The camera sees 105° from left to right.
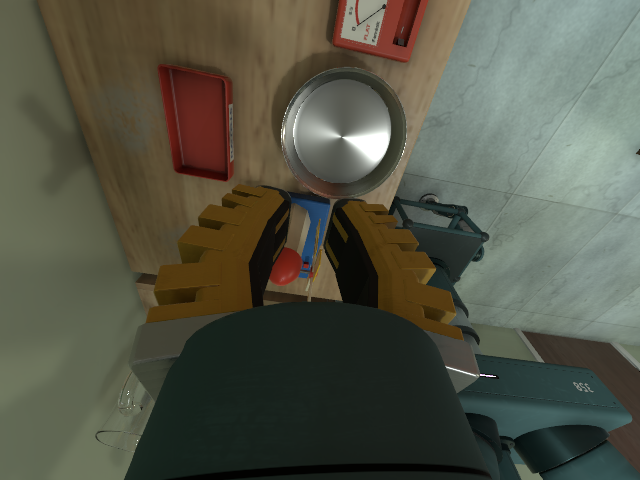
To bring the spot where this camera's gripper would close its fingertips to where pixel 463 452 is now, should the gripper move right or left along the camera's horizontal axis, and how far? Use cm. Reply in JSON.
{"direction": "right", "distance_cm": 2.7}

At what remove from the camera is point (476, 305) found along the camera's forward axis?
1.733 metres

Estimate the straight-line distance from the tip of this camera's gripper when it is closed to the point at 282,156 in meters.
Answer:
0.261

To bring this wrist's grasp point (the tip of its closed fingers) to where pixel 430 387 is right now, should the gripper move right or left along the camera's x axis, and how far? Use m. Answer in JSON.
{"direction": "right", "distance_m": 0.024}

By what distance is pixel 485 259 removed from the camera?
1493 mm

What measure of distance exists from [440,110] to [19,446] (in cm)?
141.1

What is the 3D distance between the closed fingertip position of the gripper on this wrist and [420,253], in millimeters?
51

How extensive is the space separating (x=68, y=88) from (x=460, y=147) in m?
1.277

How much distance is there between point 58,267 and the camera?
1.098ft

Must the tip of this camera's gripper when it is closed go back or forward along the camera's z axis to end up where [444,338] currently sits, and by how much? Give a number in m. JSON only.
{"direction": "back", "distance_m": 0.054}

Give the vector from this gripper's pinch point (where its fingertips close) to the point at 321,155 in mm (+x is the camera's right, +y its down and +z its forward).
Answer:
(8, -111, 216)

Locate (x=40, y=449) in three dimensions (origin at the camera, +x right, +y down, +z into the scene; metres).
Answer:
(-0.401, 0.300, 0.352)

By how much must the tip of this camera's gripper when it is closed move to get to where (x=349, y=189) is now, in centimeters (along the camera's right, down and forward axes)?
(4.7, -6.7, 22.8)

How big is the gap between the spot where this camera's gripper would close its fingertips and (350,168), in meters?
0.250

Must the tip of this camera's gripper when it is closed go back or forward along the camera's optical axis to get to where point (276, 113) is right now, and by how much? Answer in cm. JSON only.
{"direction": "forward", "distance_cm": 19.8}

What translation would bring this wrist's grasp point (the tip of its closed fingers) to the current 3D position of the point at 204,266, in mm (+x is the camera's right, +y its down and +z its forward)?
(-27, 11, -49)

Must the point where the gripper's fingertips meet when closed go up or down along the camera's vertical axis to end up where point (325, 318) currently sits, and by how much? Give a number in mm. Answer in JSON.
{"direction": "down", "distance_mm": 18}

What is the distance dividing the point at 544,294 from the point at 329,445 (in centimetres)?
224.9

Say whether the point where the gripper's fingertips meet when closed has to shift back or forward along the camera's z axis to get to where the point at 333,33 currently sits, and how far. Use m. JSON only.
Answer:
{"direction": "forward", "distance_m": 0.139}

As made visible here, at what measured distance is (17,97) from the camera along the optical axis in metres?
0.259
